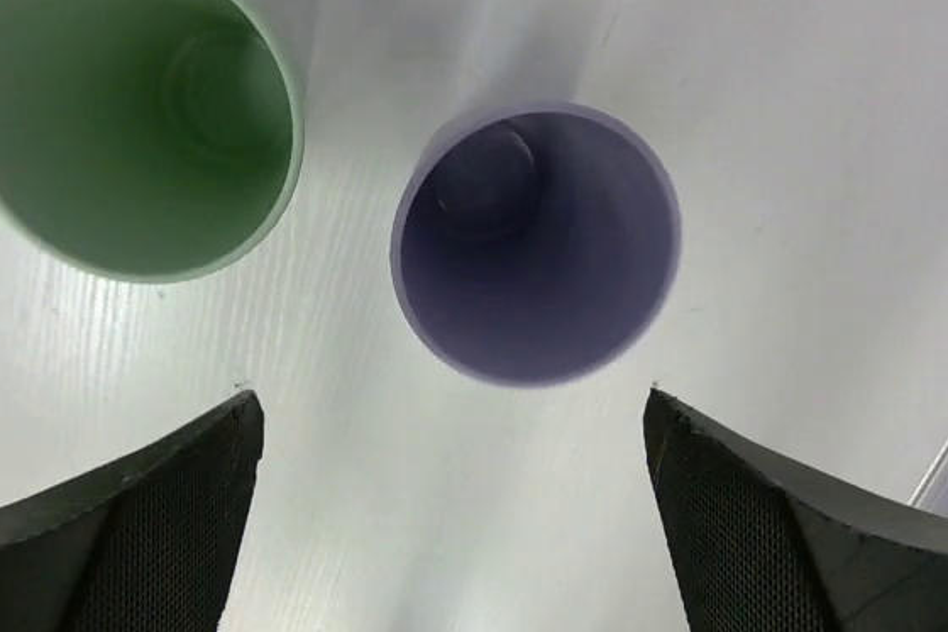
> How far forward must the end effector still travel before its fingertips draw even with the lavender plastic cup seen at (534, 256), in inches? Digits only.
4.9
> tcp to the green cup seen at (127, 105) along the approach axis, how far
[inches] Digits only.
5.6
> How far should you strafe to line up with the green cup seen at (127, 105), in inches?
left by 4.8
> Should the hand be moved left or right to match up with the lavender plastic cup seen at (534, 256)?
right
